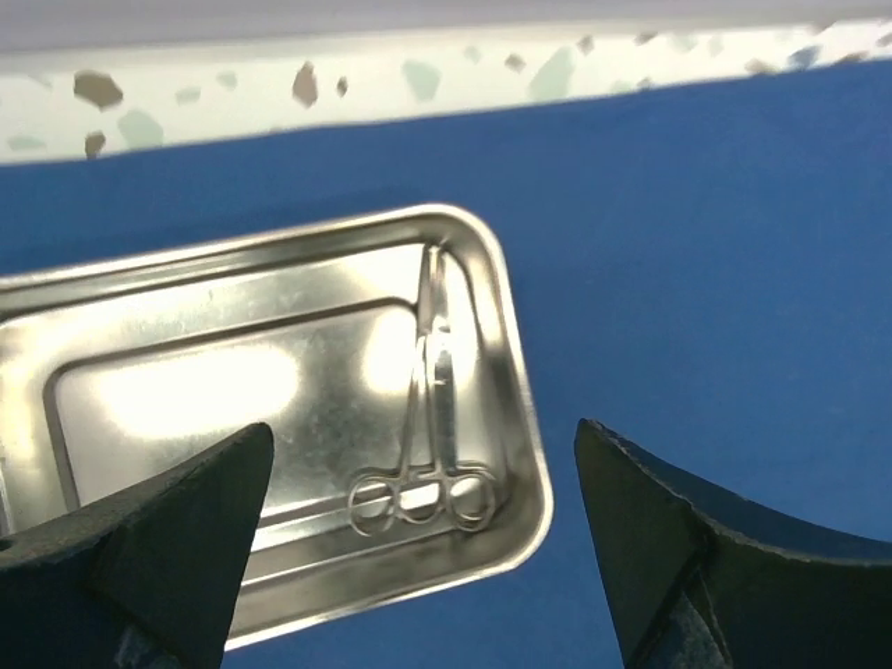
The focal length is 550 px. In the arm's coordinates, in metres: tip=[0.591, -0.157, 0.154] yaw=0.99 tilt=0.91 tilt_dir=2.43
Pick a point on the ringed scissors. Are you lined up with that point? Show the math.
Ringed scissors: pixel (448, 473)
Where the gripper would land, going straight down: (394, 403)
Offset right in the image ~ 0.026 m
Offset up in the image ~ -0.034 m
Image right, in the arm's axes = (cos(yaw), sin(yaw)) = (cos(0.99), sin(0.99)) = (0.549, 0.836)
Image up, in the arm's axes = (-sin(yaw), cos(yaw)) = (-0.836, 0.549)
Move = offset right * image right + offset up * image up = 0.026 * (0.549, 0.836) + (-0.034) * (-0.836, 0.549) = (0.043, 0.003) m
Target = tip + move = (0.591, -0.157) + (0.043, 0.003) = (0.634, -0.154) m
Distance to move = sqrt(0.043**2 + 0.003**2) = 0.043 m
Lined up (within 0.02 m)? 0.043 >= 0.02, so no
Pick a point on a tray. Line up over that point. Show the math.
Tray: pixel (141, 358)
Where the gripper would land, going straight down: (394, 403)
Offset right in the image ~ -0.117 m
Offset up in the image ~ 0.021 m
Image right, in the arm's axes = (cos(yaw), sin(yaw)) = (cos(0.99), sin(0.99)) = (0.549, 0.836)
Image up, in the arm's axes = (-sin(yaw), cos(yaw)) = (-0.836, 0.549)
Move = offset right * image right + offset up * image up = -0.117 * (0.549, 0.836) + 0.021 * (-0.836, 0.549) = (-0.082, -0.086) m
Target = tip + move = (0.591, -0.157) + (-0.082, -0.086) = (0.509, -0.243) m
Distance to move = sqrt((-0.082)**2 + (-0.086)**2) = 0.119 m
Already lined up (within 0.02 m)? 0.119 >= 0.02, so no
